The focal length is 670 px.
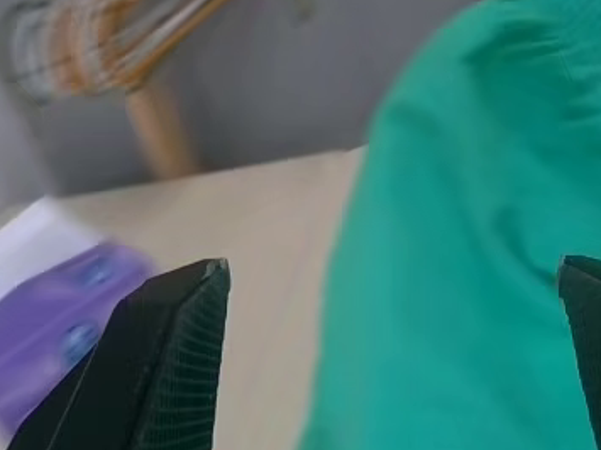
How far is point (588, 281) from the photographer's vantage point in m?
0.093

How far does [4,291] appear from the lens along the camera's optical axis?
41.5cm

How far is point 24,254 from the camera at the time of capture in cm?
43.8

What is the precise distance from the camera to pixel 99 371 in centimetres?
7.3

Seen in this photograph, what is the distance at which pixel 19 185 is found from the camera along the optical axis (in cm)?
76.8

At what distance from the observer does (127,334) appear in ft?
0.254

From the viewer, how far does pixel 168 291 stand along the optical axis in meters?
0.087

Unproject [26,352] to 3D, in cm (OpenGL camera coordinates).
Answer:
(-15.0, -7.0, -37.6)

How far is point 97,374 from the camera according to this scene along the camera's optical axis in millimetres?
72

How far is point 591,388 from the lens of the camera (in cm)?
9.3
